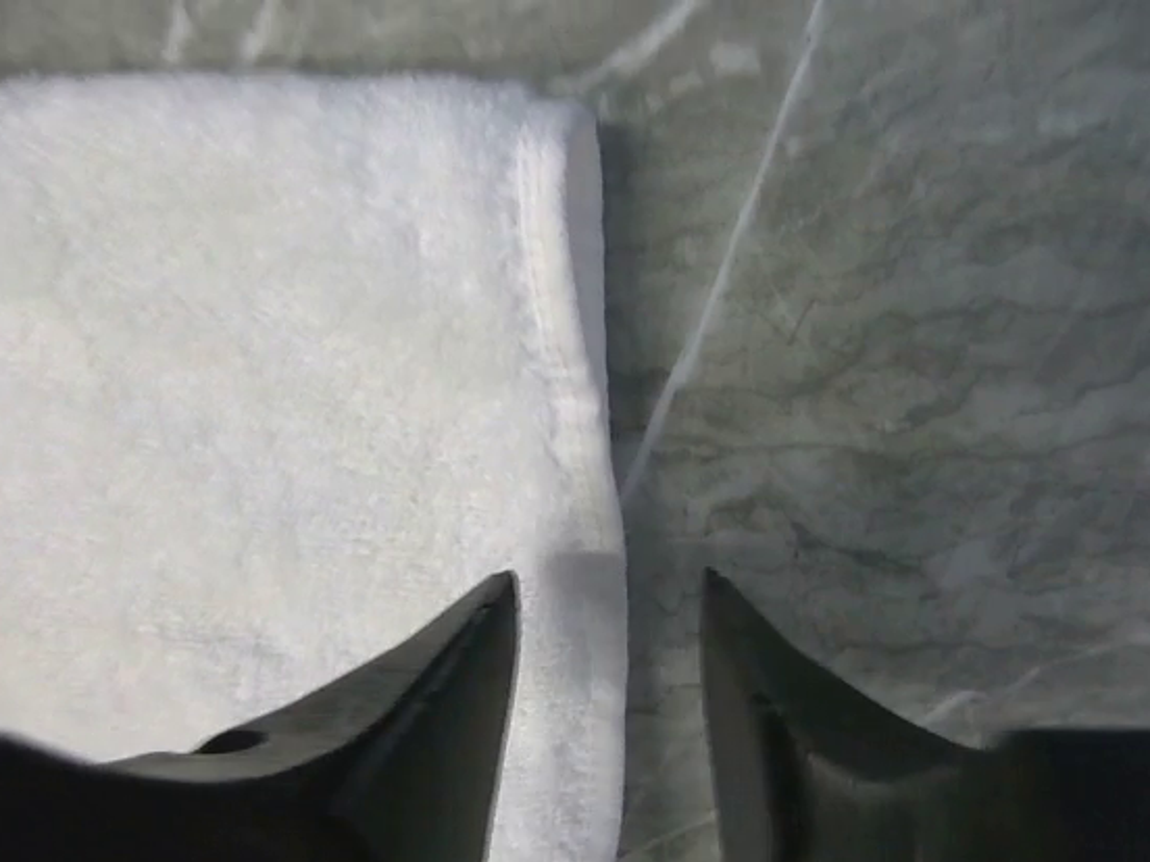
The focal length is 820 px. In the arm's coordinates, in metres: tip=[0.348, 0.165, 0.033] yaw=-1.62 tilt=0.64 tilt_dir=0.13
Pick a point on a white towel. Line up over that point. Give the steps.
White towel: pixel (278, 321)
Where the gripper would land: (621, 565)
Gap right in the image: about -0.066 m
Gap up in the image: about 0.049 m
Image right, in the arm's axes = (cos(yaw), sin(yaw)) = (cos(-1.62), sin(-1.62)) = (-0.049, -0.999)
Image up, in the arm's axes = (-sin(yaw), cos(yaw)) = (0.999, -0.049)
Move = gap right * image right + gap up * image up = -0.066 * (-0.049, -0.999) + 0.049 * (0.999, -0.049) = (0.052, 0.064) m
New position = tip + move = (0.348, 0.165) + (0.052, 0.064) = (0.400, 0.229) m
Length of the move = sqrt(0.052^2 + 0.064^2) = 0.082 m
Lined up before the move (within 0.02 m)? 0.082 >= 0.02, so no
